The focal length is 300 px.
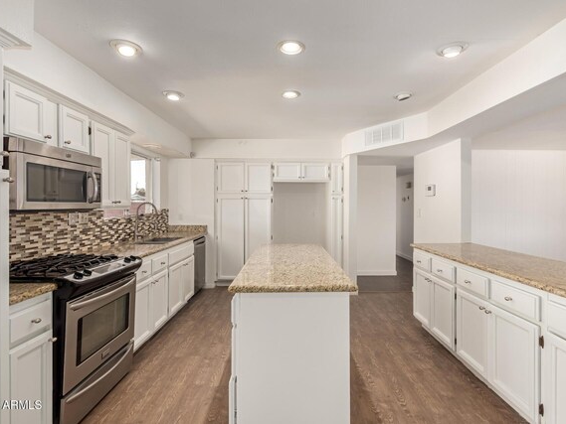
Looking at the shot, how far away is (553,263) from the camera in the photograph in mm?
2131

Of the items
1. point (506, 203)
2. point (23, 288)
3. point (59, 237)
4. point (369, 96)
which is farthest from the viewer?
point (506, 203)

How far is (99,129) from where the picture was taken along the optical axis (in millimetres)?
2584

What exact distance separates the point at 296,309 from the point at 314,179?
3.53 meters

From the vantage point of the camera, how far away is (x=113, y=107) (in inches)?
109

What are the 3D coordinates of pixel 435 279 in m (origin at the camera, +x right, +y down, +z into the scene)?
(1.40, 0.62, 2.75)

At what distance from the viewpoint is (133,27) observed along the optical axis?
1.87 m

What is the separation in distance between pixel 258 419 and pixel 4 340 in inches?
49.1

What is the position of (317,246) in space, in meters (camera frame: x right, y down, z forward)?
(0.35, 0.35, 3.03)

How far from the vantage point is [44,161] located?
192cm

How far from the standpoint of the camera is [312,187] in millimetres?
5668

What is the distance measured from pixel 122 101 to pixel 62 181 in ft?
3.83

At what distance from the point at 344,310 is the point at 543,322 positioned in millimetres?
1079

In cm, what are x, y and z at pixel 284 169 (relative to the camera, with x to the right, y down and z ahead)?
(4, -70, 493)

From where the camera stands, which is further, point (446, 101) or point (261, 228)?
point (261, 228)

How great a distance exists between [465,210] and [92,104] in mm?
3790

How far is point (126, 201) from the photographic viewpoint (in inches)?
118

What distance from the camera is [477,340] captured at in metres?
2.14

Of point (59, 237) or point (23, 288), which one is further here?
point (59, 237)

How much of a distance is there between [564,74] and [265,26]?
1.79m

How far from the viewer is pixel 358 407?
1.96 m

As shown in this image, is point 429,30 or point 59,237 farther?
point 59,237

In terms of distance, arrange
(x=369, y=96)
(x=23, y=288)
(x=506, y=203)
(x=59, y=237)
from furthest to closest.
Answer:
1. (x=506, y=203)
2. (x=369, y=96)
3. (x=59, y=237)
4. (x=23, y=288)
